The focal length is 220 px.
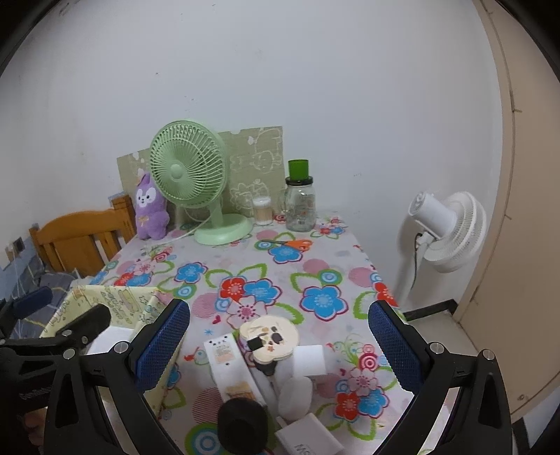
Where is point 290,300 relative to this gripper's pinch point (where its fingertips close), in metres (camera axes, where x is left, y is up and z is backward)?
(-0.019, -0.066, -0.227)

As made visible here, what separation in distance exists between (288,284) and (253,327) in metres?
0.130

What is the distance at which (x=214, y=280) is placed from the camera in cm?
41.8

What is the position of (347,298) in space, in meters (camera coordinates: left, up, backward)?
(-0.118, -0.099, -0.347)

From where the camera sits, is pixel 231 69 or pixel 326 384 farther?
pixel 231 69

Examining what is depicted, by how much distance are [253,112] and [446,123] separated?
0.711 metres

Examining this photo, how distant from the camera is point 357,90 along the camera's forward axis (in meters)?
0.516

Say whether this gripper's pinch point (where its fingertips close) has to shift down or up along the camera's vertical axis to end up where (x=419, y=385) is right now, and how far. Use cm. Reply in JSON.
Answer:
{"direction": "down", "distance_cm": 1.6}

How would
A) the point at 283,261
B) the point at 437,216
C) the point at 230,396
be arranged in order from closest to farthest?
1. the point at 230,396
2. the point at 283,261
3. the point at 437,216

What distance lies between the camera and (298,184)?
52.0 cm

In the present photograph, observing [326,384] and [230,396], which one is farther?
[326,384]

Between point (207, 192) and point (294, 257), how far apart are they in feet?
0.801

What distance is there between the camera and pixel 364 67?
47.3 cm

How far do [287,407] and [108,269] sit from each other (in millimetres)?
584

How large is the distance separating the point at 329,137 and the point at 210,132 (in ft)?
1.220

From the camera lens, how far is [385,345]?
0.083 metres

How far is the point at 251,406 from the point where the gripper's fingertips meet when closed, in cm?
14.4

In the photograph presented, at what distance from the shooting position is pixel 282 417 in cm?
16.9

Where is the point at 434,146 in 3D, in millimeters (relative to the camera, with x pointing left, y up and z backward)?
(-577, 345, -589)

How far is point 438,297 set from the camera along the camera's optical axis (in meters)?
0.980

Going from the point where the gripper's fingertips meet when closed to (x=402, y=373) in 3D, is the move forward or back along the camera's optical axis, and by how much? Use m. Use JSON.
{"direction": "back", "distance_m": 0.065}

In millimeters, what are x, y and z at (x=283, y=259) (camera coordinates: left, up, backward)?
(-11, -42, -468)

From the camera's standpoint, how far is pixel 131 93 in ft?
1.561

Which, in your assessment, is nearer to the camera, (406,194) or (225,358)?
(225,358)

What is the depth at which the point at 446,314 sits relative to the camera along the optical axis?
1030 mm

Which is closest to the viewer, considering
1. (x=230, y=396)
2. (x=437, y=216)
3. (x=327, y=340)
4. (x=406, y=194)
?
(x=230, y=396)

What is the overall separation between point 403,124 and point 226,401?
2.717 ft
